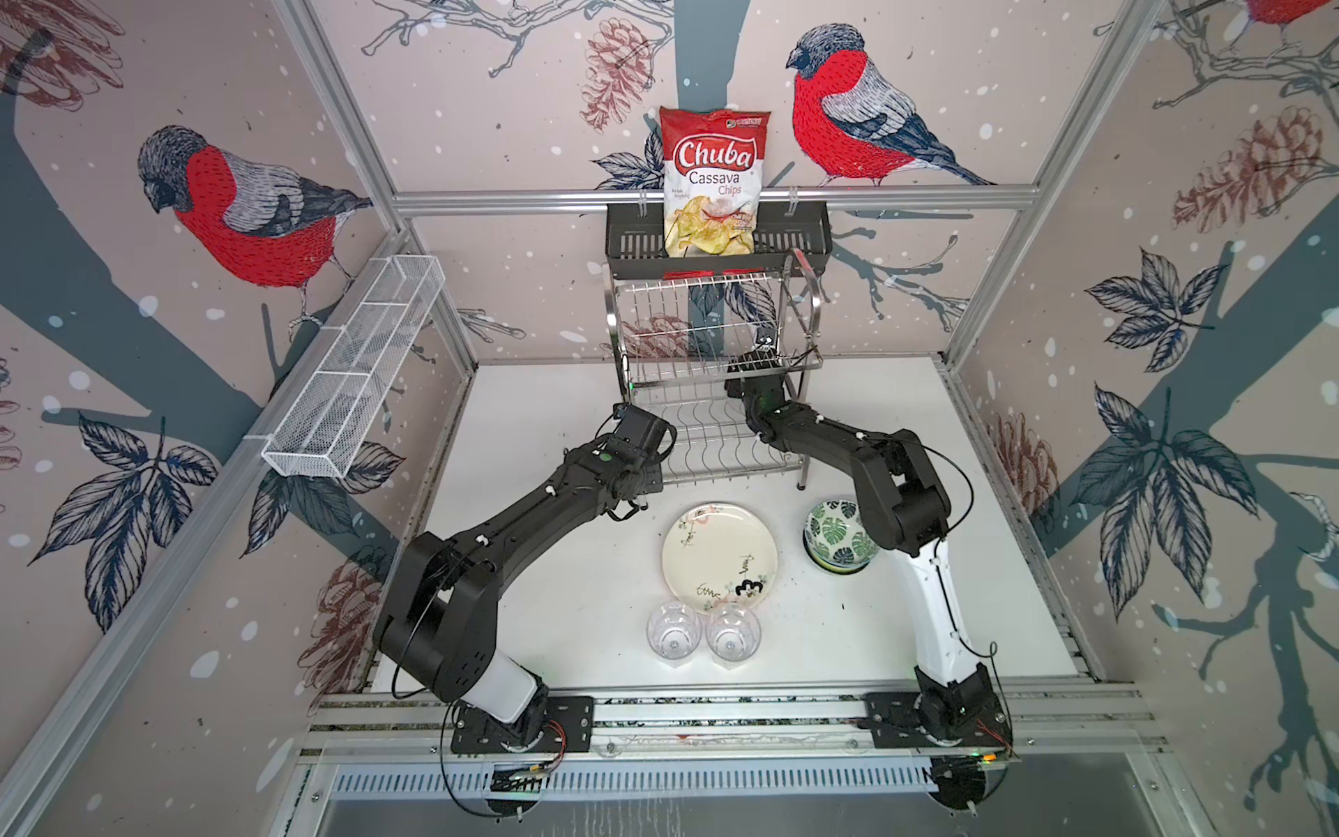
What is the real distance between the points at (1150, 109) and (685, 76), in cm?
68.5
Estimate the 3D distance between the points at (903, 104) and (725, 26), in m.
0.325
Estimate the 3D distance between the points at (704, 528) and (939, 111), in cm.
82.8
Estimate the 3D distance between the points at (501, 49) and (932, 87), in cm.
70.0
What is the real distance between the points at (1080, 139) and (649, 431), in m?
0.876
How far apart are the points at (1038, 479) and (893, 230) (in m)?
0.564
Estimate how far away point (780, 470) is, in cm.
95.1
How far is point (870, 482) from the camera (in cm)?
60.7
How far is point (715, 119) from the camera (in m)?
0.840
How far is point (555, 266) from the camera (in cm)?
108.5
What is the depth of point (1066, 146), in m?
0.865
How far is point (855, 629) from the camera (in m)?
0.838
